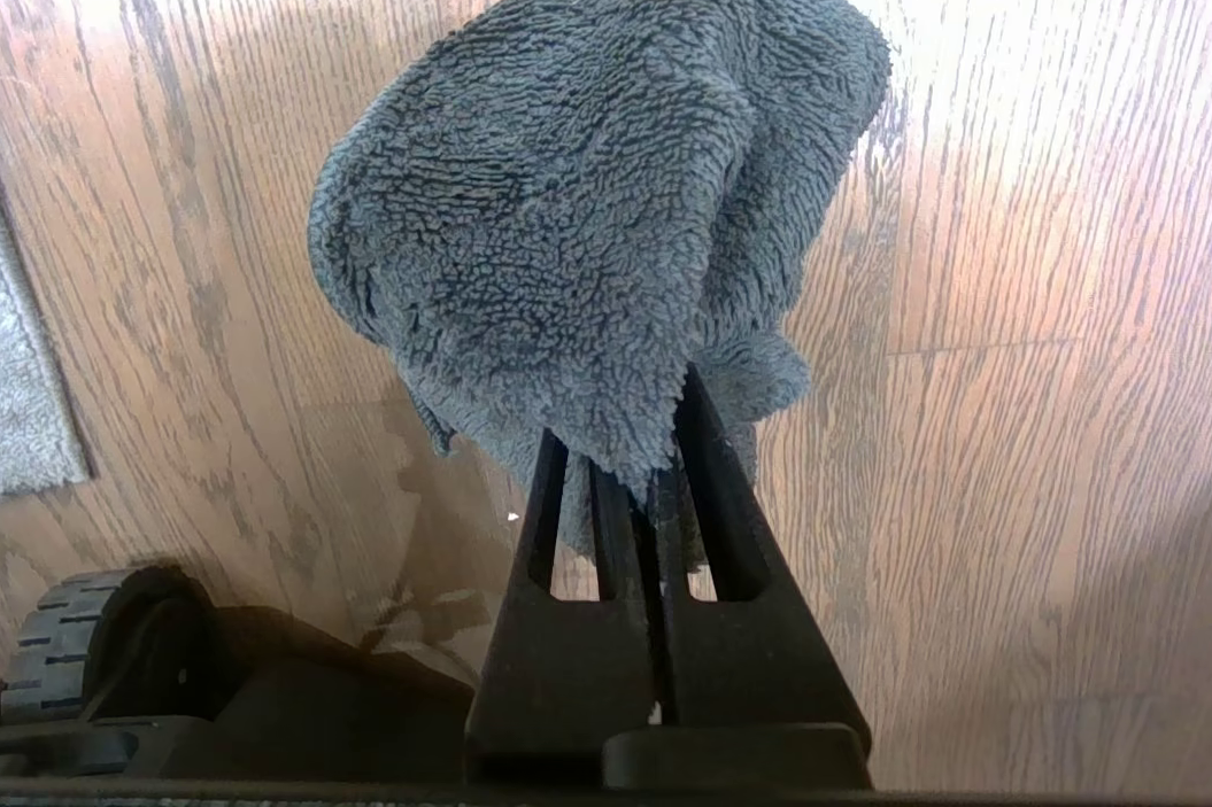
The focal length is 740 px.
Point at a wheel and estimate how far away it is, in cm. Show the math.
Position in the image: (126, 615)
Opposite edges: (14, 653), (206, 630)
Apparent size = sqrt((206 - 14)**2 + (653 - 630)**2) = 193 px
Actual size ~ 11.7 cm
Depth = focal length * actual size / apparent size = 740 * 11.7 / 193 = 44.9 cm
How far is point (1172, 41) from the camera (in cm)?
39.6
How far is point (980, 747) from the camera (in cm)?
60.1
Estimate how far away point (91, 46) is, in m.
0.40
